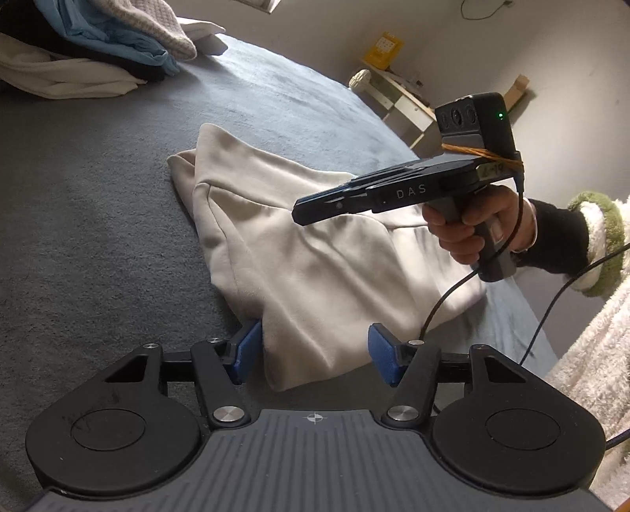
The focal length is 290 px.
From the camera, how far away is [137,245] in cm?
17.4

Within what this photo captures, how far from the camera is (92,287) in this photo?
0.138 meters

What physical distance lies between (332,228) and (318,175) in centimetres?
8.9

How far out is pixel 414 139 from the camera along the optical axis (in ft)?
5.290

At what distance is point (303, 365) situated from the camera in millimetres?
159

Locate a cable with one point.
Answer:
(442,298)

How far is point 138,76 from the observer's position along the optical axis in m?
0.280

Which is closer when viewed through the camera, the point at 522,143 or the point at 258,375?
the point at 258,375

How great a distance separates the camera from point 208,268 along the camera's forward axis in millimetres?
183

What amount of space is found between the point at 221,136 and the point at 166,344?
194mm

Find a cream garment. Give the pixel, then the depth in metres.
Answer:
(315, 256), 0.239 metres

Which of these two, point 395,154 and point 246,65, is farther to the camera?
point 395,154

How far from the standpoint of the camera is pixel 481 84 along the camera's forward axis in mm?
1577

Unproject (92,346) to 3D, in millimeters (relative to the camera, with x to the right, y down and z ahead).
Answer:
(-120, 47, 120)

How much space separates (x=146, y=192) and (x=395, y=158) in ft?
2.219

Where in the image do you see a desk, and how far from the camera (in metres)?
(398, 95), 1.574 metres

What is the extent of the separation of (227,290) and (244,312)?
1.6 cm

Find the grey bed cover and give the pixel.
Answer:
[98, 235]

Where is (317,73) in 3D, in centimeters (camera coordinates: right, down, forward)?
(0.7, -75.3, 102.8)

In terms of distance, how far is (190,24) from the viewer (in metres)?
0.399

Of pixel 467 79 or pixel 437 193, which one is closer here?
pixel 437 193
